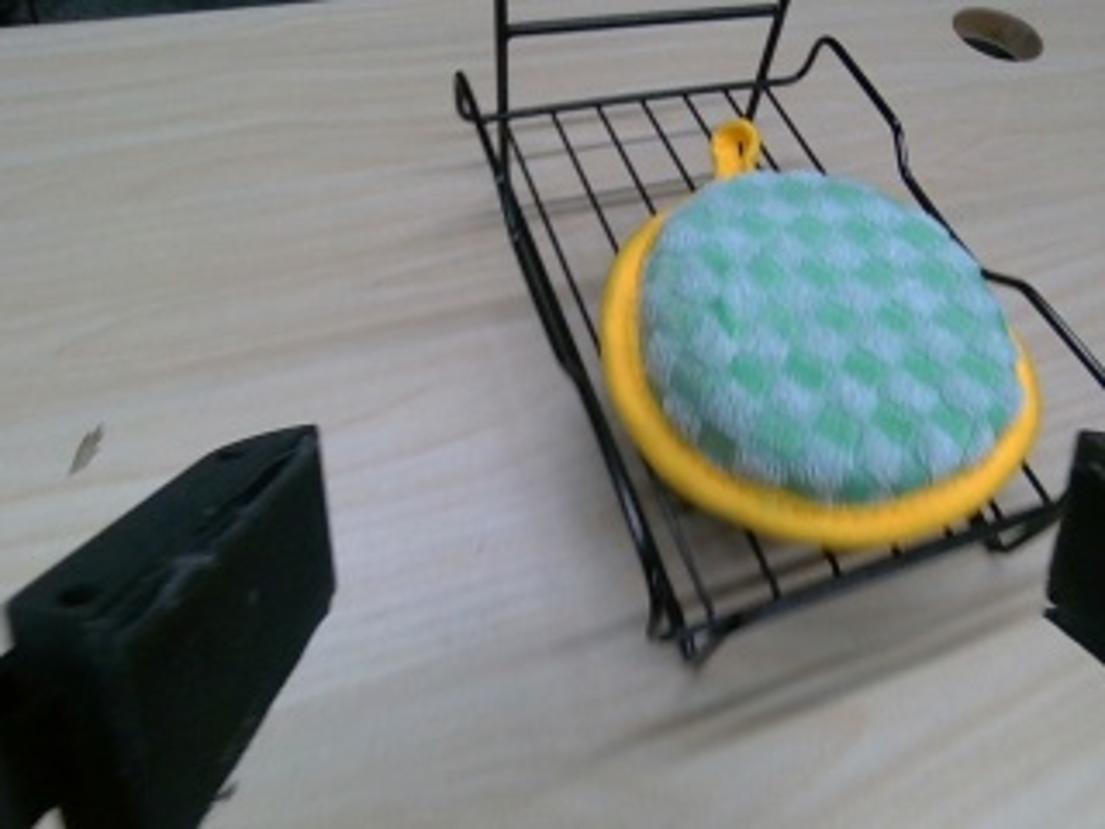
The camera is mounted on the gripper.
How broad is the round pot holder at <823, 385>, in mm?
about 119 millimetres

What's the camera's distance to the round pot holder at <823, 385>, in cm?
about 18.2 centimetres

